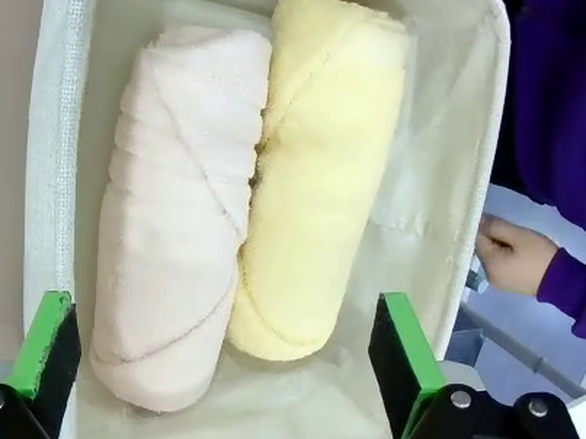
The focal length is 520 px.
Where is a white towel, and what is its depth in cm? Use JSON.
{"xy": [186, 133], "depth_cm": 25.2}
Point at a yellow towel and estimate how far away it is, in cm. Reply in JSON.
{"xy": [339, 53], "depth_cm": 25.3}
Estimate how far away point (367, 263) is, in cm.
33.8
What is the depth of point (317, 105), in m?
0.259
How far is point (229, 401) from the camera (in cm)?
31.7
